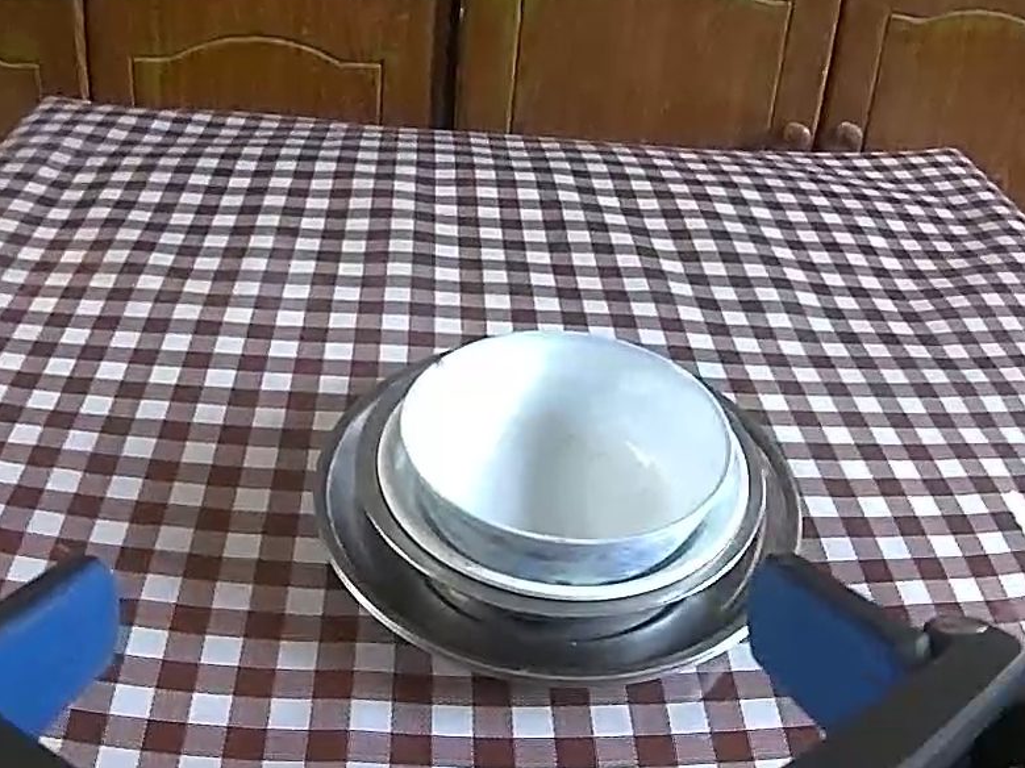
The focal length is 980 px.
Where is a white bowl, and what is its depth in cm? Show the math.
Position in the image: (571, 450)
Edge pixels: (401, 439), (725, 475)
Apparent size = sqrt((725 - 401)**2 + (475 - 439)**2) = 326 px
Physical size ~ 12.5 cm
Distance from the camera = focal length * physical size / apparent size = 980 * 12.5 / 326 = 37.6 cm
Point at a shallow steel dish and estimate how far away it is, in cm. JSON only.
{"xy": [557, 634], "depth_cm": 34.6}
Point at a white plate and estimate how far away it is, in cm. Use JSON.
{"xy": [715, 541], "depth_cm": 35.5}
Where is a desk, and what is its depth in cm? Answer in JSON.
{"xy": [204, 286], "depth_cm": 58.9}
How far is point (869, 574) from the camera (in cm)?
41.0
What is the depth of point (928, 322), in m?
0.610
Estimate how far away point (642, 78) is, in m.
0.927
